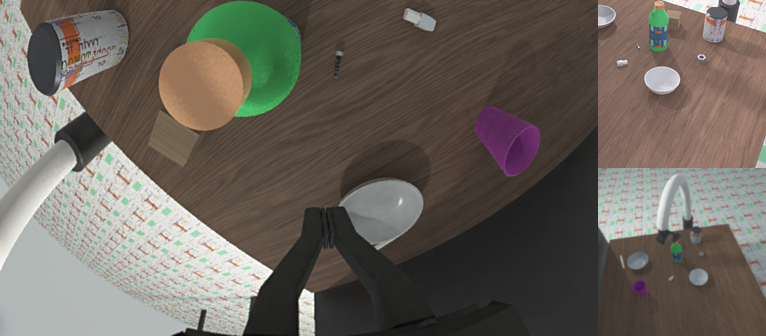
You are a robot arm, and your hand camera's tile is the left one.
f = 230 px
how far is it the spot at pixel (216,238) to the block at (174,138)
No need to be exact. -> It comes to 1451 millimeters.
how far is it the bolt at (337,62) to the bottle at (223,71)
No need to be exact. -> It comes to 175 millimeters.
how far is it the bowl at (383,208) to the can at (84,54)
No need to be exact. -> It comes to 422 millimeters.
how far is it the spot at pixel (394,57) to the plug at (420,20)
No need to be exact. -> It comes to 51 millimeters.
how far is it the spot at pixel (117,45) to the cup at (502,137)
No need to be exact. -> It comes to 444 millimeters.
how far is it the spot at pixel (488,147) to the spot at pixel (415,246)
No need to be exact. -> It comes to 263 millimeters.
